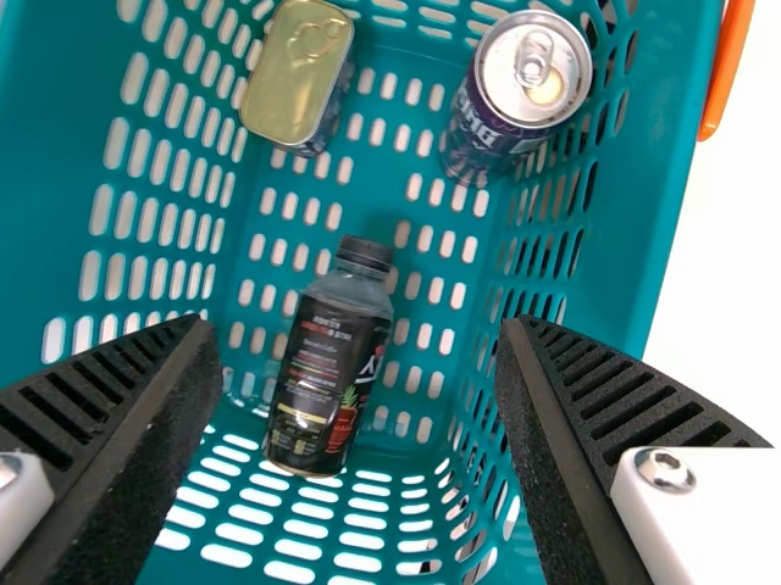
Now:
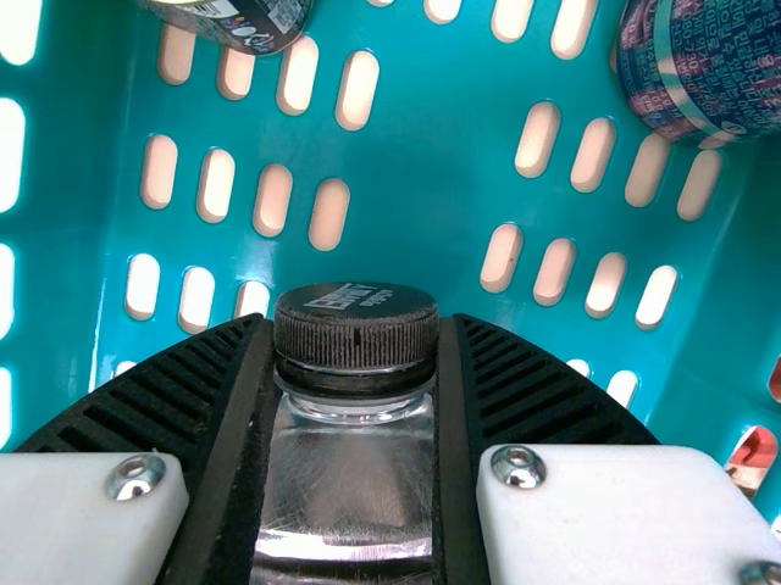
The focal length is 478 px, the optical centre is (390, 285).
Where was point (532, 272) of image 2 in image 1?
[416, 239]
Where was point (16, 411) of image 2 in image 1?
[212, 288]
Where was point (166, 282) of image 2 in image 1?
[267, 246]
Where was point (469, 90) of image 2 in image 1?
[386, 170]
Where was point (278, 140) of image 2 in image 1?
[314, 189]
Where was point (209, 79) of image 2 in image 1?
[289, 168]
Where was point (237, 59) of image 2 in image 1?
[300, 161]
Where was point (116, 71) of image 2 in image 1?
[257, 166]
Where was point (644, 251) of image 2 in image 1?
[462, 230]
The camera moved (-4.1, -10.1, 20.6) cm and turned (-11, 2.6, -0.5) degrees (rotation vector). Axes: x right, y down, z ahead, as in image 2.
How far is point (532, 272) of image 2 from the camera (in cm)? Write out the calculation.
In image 1: (416, 239)
Lens distortion: small
Corrected for the turn = (416, 239) rotated by (11, -2.6, 0.5) degrees = (396, 144)
Shift in x = 396 - 532 = -136 px
Pixels from centre = 396 - 390 = 6 px
Depth = (focal length * move right - pixels from centre * move ahead) / shift = (478 * (-4.1) - 6 * 20.6) / (-136) = (-1959.8 - 123.6) / (-136) = -2083.4 / (-136) = 15.3 cm
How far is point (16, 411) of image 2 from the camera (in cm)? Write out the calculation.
In image 1: (212, 288)
Lens distortion: small
Corrected for the turn = (212, 288) rotated by (11, -2.6, 0.5) degrees = (184, 193)
Shift in y = 193 - 411 = -218 px
Pixels from centre = 193 - 285 = -92 px
Depth = (focal length * move down - pixels from centre * move ahead) / shift = (478 * (-10.1) - (-92) * 20.6) / (-218) = (-4827.8 - (-1895.2)) / (-218) = -2932.6 / (-218) = 13.5 cm
